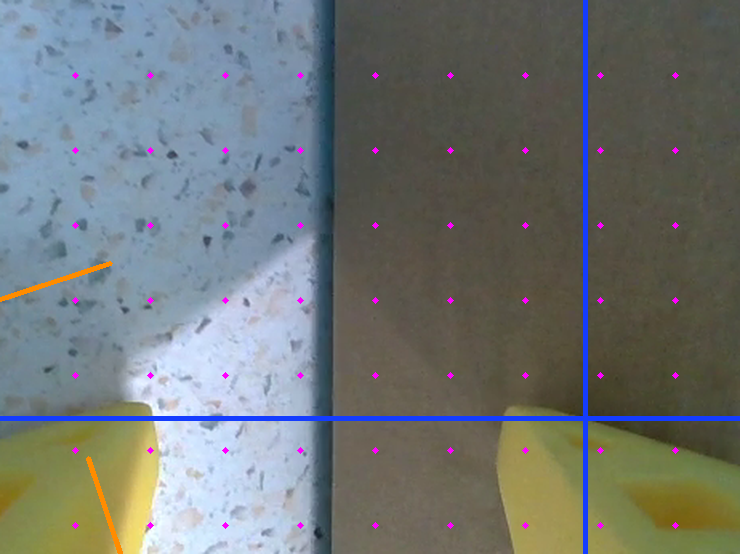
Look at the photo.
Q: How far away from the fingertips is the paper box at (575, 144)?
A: 2.2 in
